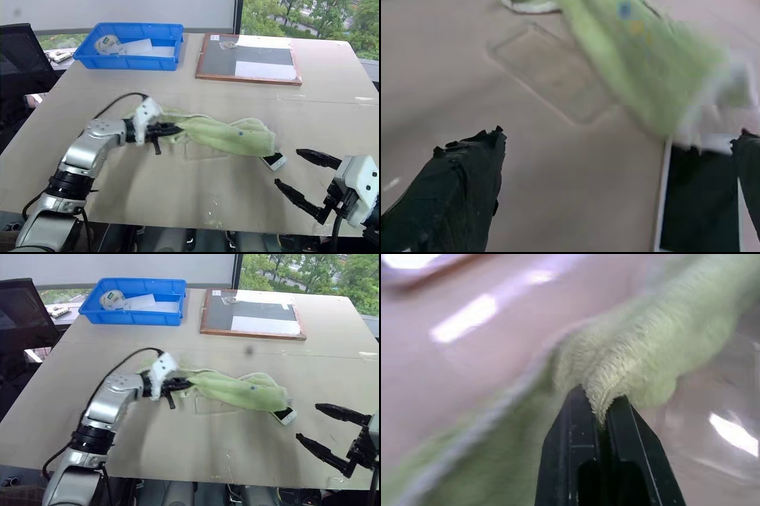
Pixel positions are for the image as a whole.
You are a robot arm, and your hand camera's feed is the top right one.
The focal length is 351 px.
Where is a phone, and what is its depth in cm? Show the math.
Location: (700, 218)
Edge pixels: (656, 218), (741, 215)
Span in pixels = sqrt((741 - 656)**2 + (218 - 215)**2) = 85 px
Real span ~ 5.6 cm
Depth = focal length * real span / span in pixels = 351 * 5.6 / 85 = 23.1 cm
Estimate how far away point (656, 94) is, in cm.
25.5
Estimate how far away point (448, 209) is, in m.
0.06
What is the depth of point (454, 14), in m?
0.34
